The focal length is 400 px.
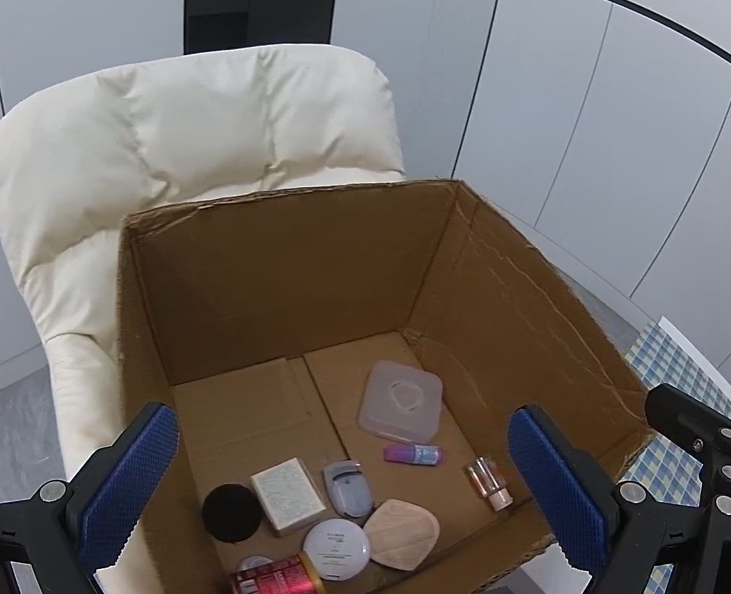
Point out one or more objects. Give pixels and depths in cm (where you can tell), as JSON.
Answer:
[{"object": "clear square case", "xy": [400, 398]}, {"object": "small round lid", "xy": [254, 562]}, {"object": "cardboard box", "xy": [280, 278], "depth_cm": 34.2}, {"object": "grey curler", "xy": [348, 488], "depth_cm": 33.0}, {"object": "white compact", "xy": [336, 549], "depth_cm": 27.9}, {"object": "small glass bottle", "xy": [489, 484]}]

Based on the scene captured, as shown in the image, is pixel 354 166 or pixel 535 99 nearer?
pixel 354 166

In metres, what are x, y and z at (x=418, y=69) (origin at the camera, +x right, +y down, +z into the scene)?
(0.177, -0.721, 1.101)

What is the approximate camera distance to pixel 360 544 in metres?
0.282

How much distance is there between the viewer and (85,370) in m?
0.273

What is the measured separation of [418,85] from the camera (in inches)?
45.21

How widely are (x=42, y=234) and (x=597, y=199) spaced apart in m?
1.495

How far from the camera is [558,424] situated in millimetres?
299

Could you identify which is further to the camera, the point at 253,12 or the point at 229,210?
the point at 253,12

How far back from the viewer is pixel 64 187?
282mm

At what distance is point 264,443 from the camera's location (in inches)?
14.15

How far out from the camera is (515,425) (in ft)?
0.341

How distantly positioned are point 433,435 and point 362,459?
0.075 metres

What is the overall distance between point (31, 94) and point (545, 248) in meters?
1.663

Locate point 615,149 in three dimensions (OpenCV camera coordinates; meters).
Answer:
(0.855, -0.493, 1.074)

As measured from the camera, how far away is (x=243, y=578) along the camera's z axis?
0.217 m

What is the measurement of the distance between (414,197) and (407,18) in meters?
0.923

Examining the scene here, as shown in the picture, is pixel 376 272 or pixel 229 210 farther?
pixel 376 272
